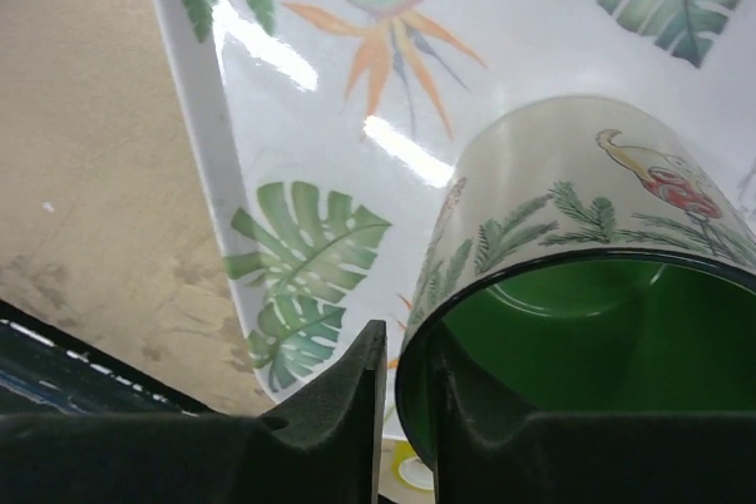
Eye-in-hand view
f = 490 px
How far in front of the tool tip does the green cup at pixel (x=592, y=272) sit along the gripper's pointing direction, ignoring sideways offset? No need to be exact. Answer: 5cm.
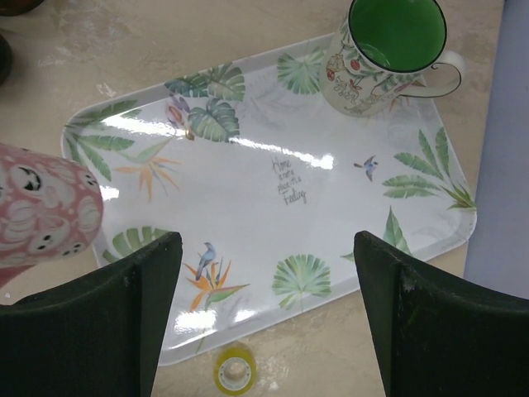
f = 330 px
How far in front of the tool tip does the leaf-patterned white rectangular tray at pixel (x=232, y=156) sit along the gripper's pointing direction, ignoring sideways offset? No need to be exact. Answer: 21cm.
